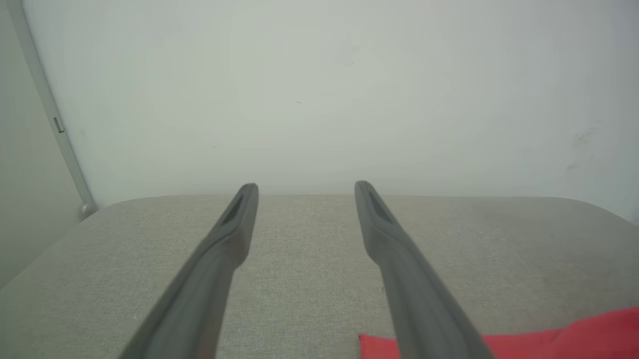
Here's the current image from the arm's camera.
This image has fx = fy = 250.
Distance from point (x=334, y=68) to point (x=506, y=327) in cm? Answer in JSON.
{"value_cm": 52.8}
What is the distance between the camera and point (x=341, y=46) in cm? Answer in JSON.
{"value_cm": 53.7}
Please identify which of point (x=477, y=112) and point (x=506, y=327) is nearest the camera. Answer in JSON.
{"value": "point (x=506, y=327)"}
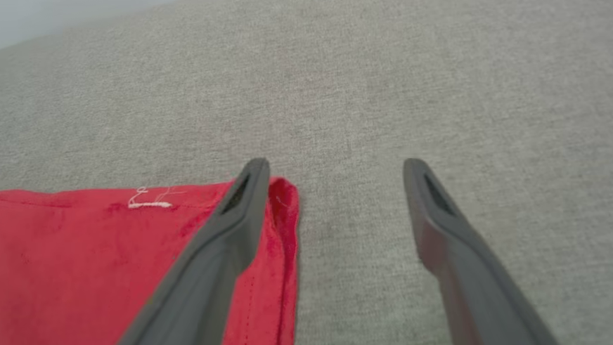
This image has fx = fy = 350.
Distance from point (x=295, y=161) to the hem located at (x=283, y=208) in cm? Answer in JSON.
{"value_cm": 2.8}
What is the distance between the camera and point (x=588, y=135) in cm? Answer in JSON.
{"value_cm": 15.3}
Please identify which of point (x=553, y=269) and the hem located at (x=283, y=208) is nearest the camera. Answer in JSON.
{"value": "point (x=553, y=269)"}
